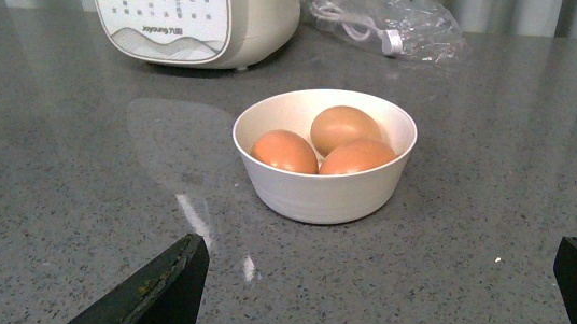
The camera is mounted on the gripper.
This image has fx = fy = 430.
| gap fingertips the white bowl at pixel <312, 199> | 148 mm |
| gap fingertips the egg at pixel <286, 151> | 172 mm |
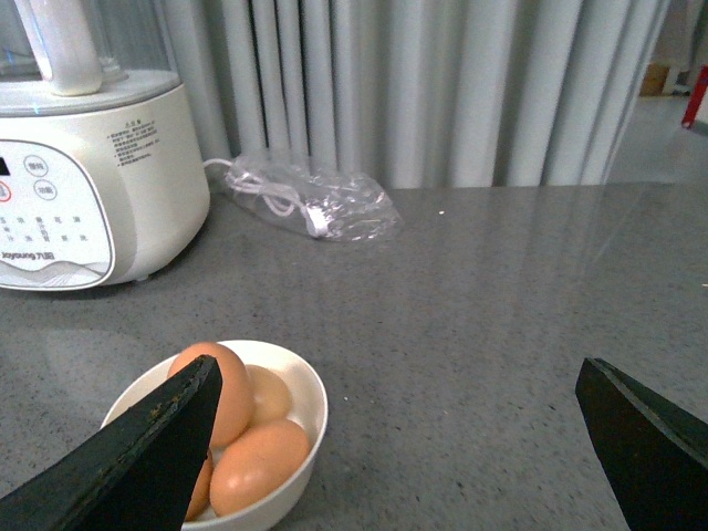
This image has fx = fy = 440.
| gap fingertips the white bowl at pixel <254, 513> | 139 mm |
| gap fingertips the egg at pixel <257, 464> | 146 mm |
